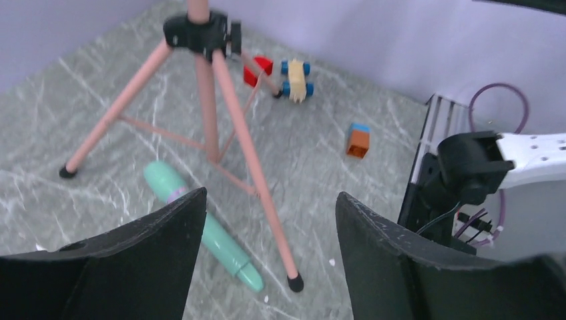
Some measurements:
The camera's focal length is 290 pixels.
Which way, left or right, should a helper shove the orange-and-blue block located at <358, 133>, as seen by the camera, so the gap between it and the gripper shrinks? left
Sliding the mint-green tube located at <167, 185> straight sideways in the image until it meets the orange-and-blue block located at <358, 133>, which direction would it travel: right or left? right
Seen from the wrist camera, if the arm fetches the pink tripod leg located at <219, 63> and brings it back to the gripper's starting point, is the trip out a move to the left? yes
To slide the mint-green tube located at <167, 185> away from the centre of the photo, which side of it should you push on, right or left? right
